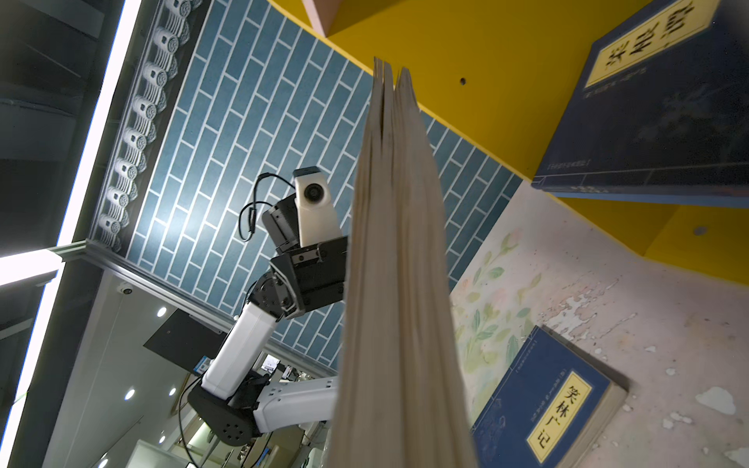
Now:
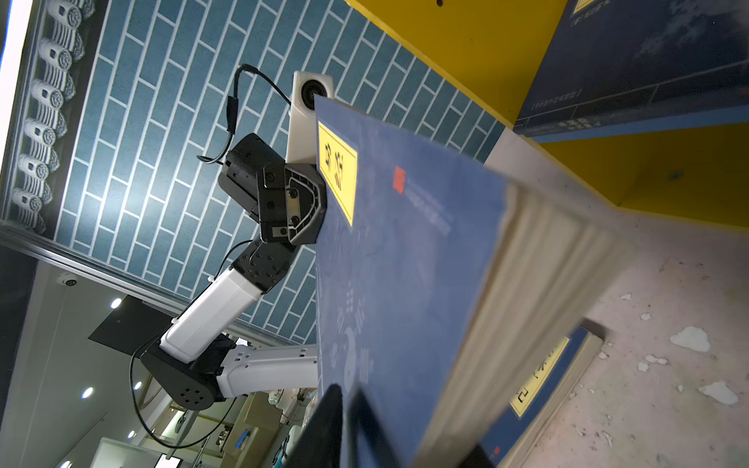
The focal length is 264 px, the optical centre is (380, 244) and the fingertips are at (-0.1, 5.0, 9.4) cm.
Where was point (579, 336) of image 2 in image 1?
[602, 385]
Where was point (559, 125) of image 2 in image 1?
[572, 188]
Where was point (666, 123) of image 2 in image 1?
[664, 199]
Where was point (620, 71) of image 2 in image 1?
[622, 150]
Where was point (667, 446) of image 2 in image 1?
out of view
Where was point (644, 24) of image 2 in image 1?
[642, 112]
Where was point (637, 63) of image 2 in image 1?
[635, 146]
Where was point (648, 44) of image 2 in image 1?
[644, 131]
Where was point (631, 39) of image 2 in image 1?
[631, 123]
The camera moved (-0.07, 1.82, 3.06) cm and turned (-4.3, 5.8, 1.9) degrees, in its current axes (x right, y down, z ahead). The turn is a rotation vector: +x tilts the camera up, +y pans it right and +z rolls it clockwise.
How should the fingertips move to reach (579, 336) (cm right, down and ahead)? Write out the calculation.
Match in image 1: (602, 385)
Lens distortion: small
Without the rotation = (602, 385) rotated by (4.3, -5.8, -1.9) degrees = (557, 345)
Disparity in x = 557 - 579 = -22 px
Pixels from centre = 557 - 380 = 177 px
Depth = (focal length * move right - pixels from centre * move ahead) / disparity = (264 * (-0.07) - 177 * 3.06) / (-22) = (-18.48 - 541.62) / (-22) = -560.1 / (-22) = 25.5 cm
Right of the camera ~ 19.2 cm
Down from the camera ~ 8.3 cm
From the fingertips = (right, down, depth) - fingertips = (19.2, 8.3, 25.5) - (-0.1, 5.0, 9.4) = (19.3, 3.3, 16.1) cm
Would the fingertips close on that exact spot? no
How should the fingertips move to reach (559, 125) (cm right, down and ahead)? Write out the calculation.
Match in image 1: (572, 188)
Lens distortion: small, but non-square pixels can throw off triangulation
Estimated depth ~ 19.7 cm
Right of the camera ~ 13.3 cm
Down from the camera ~ -8.3 cm
From the fingertips = (right, down, depth) - fingertips = (13.3, -8.3, 19.7) - (-0.1, 5.0, 9.4) = (13.4, -13.3, 10.3) cm
Would the fingertips close on that exact spot? no
